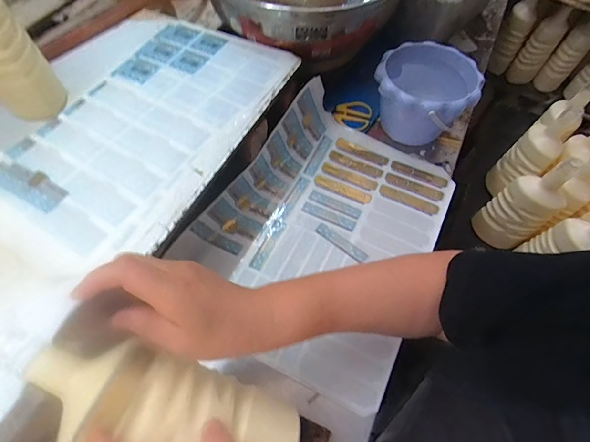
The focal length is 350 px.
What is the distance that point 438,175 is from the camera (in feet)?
1.91

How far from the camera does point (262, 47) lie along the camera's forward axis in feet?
1.73

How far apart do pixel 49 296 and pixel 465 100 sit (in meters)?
0.56

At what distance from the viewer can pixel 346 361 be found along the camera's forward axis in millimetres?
435

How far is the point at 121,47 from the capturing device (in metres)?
0.55

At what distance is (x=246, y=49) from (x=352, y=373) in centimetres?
47.1

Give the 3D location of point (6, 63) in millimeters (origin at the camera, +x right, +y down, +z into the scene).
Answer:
(-328, -179, 403)

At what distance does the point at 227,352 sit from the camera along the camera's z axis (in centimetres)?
26.6

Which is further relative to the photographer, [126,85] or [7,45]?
[126,85]

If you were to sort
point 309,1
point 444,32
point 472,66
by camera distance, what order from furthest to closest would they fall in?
point 444,32 > point 309,1 > point 472,66

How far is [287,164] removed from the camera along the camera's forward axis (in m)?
0.57

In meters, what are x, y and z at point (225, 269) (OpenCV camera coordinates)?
(-0.097, 0.068, 0.493)

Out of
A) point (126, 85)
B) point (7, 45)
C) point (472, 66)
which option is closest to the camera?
point (7, 45)

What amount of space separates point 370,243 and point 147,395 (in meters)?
0.34

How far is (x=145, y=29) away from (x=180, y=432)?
22.41 inches

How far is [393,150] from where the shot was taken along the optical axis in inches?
23.73

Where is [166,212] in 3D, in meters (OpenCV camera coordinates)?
(-0.142, -0.009, 0.393)

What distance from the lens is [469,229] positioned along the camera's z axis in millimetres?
862

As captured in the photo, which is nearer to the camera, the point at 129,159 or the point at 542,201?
the point at 129,159

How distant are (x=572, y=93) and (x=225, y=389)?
1.40 metres

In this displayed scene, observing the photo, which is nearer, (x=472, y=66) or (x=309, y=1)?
(x=472, y=66)

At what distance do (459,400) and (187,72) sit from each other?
508 millimetres

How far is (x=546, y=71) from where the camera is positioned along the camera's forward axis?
116.5cm
